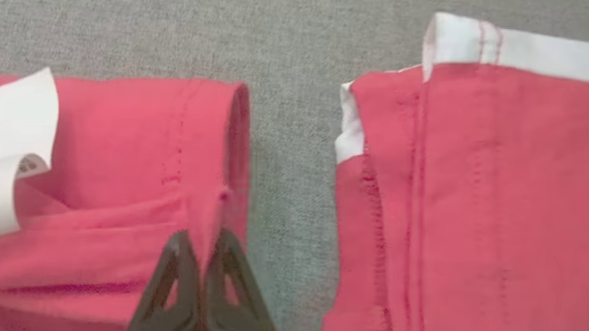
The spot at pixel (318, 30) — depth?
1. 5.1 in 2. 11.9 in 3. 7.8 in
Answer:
3
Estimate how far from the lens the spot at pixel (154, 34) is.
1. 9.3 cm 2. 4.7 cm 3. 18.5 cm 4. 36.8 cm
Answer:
3
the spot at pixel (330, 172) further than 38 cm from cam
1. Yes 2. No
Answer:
2
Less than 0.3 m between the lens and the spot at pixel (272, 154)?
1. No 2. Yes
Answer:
2
